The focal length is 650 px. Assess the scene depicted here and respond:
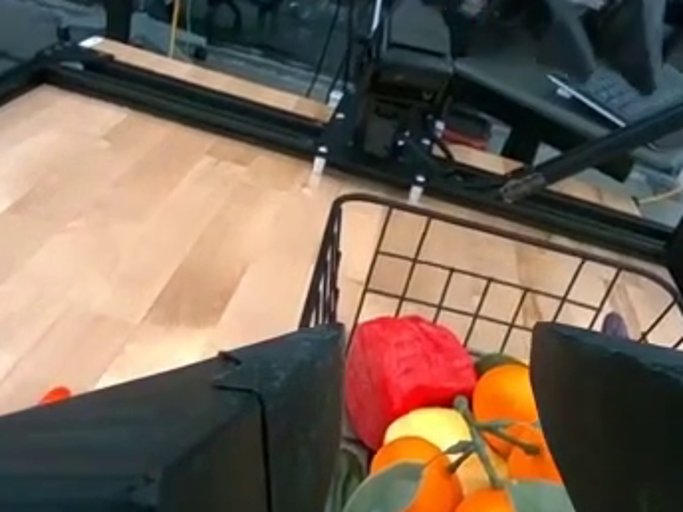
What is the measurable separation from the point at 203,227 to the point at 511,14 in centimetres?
32.0

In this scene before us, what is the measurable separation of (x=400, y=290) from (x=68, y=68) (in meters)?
0.472

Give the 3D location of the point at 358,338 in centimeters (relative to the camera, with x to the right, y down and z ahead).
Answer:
(1.1, 5.1, 39.7)

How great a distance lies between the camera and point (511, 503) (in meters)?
0.234

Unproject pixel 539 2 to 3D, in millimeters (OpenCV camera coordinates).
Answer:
(110, -141, 349)

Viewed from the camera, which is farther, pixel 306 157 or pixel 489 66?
pixel 489 66

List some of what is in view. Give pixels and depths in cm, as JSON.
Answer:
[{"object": "red pepper", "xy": [409, 376], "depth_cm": 35.9}]

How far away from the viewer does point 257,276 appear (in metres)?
0.527

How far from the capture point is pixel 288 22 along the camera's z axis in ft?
11.434

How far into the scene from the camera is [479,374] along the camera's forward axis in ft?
1.339

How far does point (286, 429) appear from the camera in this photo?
0.072m

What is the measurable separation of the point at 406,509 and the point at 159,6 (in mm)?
3390

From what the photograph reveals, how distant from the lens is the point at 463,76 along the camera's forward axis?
998 millimetres

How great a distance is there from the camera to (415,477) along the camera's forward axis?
254 millimetres

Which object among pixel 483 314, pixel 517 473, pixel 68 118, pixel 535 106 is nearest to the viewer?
pixel 517 473

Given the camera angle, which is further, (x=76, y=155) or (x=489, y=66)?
(x=489, y=66)

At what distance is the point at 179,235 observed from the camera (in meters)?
0.550

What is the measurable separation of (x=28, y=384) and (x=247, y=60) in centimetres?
333.0
